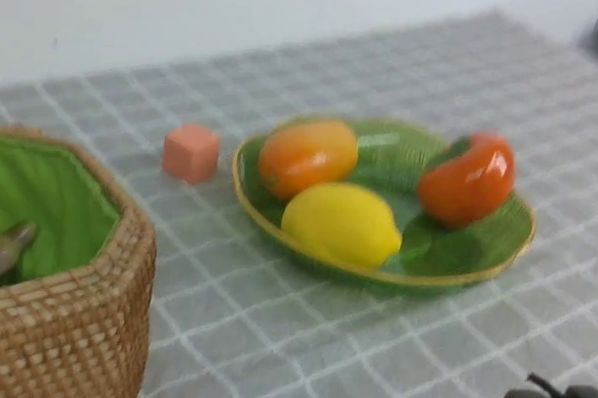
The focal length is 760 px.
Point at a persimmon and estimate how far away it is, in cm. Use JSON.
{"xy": [307, 156], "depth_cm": 62.8}
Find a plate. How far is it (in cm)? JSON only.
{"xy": [447, 260], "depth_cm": 62.2}
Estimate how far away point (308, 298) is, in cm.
56.4
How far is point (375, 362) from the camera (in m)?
0.52
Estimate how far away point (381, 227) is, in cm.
55.7
